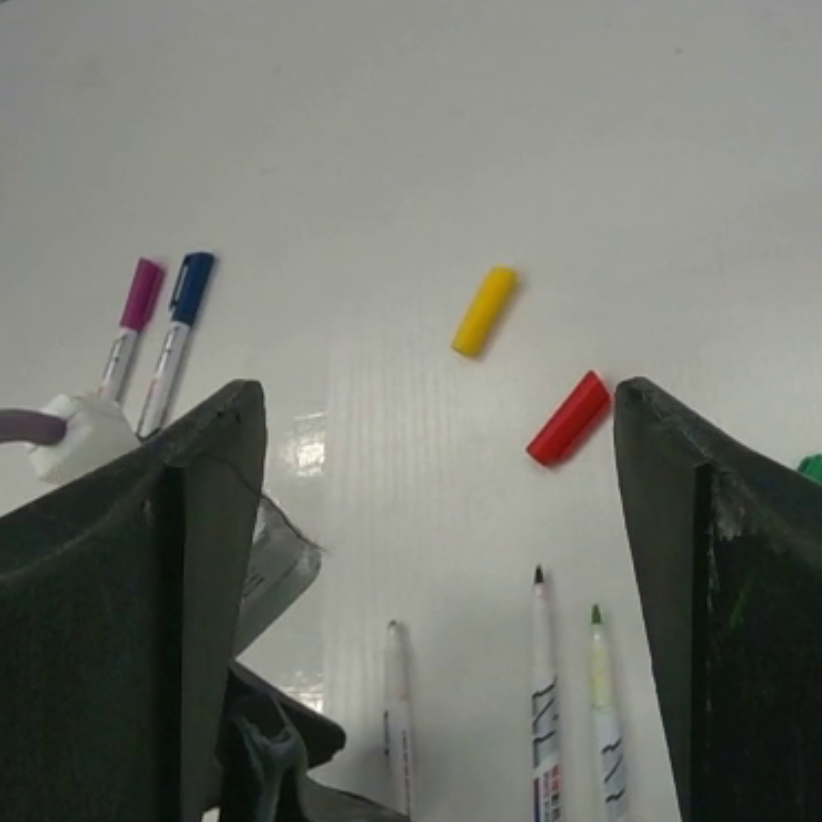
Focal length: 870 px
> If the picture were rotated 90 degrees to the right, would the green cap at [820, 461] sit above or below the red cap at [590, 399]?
Below
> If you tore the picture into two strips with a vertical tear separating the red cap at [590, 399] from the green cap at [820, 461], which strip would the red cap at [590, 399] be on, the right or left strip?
Left
